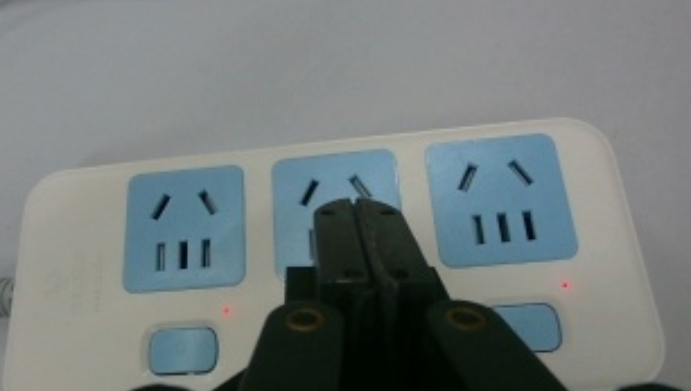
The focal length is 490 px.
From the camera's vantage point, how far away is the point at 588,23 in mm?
182

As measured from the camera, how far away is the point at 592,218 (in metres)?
0.13

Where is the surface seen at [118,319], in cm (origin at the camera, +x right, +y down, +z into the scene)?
(-6.0, 3.3, 12.4)

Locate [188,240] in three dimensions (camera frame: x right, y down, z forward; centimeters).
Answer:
(-4.3, 1.2, 12.9)

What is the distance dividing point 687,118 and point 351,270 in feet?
0.48

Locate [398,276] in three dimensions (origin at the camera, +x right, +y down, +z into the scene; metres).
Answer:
(0.008, 0.013, 0.080)

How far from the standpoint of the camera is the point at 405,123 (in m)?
0.17

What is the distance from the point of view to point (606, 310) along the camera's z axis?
0.12 metres

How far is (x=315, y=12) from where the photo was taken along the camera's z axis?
0.19 meters

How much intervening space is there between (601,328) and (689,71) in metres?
0.11

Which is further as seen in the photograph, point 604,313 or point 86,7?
point 86,7

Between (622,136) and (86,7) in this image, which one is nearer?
(622,136)

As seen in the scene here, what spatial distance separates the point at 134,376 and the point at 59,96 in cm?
12.0

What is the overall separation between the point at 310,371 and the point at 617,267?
95 millimetres

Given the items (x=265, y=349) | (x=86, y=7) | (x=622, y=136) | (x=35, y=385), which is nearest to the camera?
(x=265, y=349)

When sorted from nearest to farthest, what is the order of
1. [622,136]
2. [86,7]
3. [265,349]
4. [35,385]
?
1. [265,349]
2. [35,385]
3. [622,136]
4. [86,7]

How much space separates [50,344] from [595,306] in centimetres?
13.8

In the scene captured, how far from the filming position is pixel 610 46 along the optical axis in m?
0.18

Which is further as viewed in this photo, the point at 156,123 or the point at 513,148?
the point at 156,123

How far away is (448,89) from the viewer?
17.5 cm

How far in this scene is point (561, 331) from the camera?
0.12 m

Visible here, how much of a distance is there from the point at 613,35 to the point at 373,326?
0.16 m

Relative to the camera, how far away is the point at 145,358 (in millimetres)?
121
